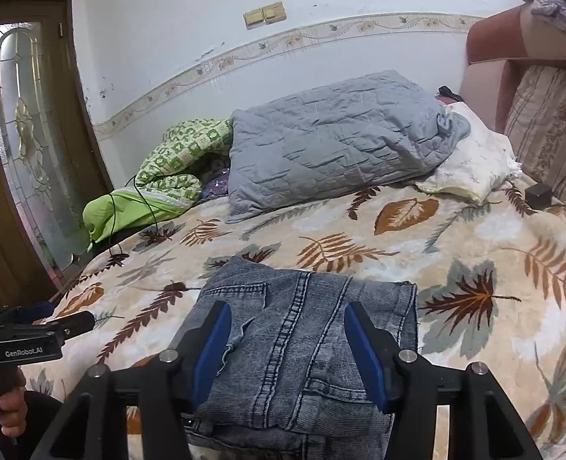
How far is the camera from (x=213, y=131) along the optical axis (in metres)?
0.80

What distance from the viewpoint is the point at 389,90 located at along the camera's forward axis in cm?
59.7

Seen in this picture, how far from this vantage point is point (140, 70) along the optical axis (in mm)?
973

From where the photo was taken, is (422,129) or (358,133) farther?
(358,133)

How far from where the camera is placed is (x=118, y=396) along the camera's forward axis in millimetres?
58

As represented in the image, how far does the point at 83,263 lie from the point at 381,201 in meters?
1.28

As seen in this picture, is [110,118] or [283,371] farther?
[110,118]

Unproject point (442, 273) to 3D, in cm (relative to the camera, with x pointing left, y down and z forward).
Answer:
(-19.9, 5.3, 27.4)

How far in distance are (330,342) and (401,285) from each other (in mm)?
98

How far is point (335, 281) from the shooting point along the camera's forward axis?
0.25 meters

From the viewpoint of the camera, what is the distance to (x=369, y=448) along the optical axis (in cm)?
11.3

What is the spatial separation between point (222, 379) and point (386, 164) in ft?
1.78

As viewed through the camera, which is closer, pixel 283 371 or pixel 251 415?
pixel 251 415

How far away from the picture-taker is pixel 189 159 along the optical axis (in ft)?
2.61

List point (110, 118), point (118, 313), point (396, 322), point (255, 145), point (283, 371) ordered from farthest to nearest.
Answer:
point (110, 118) > point (255, 145) > point (118, 313) > point (396, 322) > point (283, 371)

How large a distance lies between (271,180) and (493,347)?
1.862 feet

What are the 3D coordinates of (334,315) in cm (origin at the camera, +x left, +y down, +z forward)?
(-4.9, 8.1, 23.1)

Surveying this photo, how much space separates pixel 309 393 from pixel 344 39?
112.4 cm

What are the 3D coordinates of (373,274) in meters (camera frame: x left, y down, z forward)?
(-0.116, 0.056, 0.311)

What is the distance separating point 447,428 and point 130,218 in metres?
0.86

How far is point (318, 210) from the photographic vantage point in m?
0.58

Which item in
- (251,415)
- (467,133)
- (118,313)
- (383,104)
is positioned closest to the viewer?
(251,415)

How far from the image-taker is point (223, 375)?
182mm
